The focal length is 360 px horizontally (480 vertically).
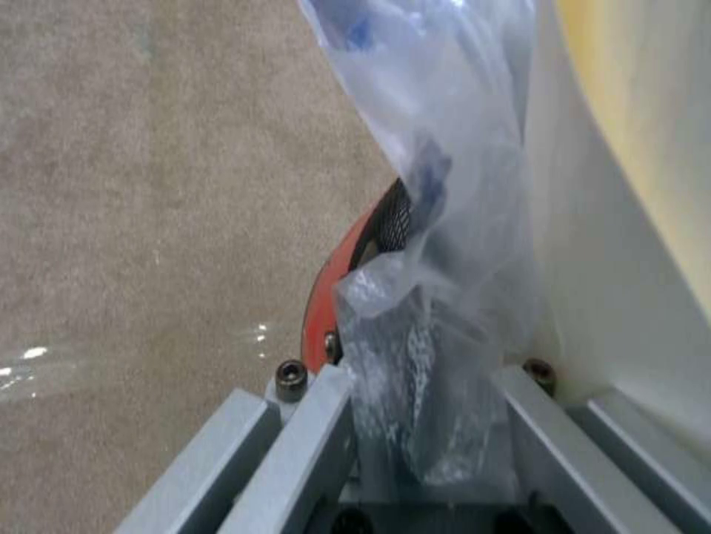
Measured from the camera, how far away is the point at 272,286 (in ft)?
1.638

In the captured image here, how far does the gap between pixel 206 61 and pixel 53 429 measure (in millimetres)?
463

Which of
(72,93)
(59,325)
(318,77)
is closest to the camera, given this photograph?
(59,325)

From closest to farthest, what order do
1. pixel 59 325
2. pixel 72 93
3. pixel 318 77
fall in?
pixel 59 325
pixel 72 93
pixel 318 77

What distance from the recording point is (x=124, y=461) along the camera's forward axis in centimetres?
37.7

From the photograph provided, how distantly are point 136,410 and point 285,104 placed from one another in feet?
1.402

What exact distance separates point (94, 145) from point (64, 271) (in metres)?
0.146

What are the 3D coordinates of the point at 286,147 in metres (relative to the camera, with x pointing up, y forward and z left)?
(0.147, 0.599, 0.112)

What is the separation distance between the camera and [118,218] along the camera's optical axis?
466 millimetres

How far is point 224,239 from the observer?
19.78 inches

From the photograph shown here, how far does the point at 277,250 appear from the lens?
522 mm

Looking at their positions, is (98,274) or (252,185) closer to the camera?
(98,274)

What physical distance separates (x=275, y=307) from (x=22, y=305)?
0.276 m

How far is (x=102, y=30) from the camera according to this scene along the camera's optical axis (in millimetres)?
569

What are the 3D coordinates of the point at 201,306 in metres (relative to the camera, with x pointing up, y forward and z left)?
(-0.039, 0.459, 0.194)

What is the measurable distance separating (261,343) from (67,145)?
0.328 meters

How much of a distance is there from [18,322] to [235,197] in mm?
267

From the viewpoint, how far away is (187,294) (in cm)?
45.9

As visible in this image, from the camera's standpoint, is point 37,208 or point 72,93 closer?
point 37,208

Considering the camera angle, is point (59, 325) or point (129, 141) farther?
point (129, 141)

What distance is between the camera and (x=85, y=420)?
14.84 inches

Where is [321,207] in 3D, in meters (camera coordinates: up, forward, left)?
(0.070, 0.576, 0.053)

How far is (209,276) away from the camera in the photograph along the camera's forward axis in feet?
1.565
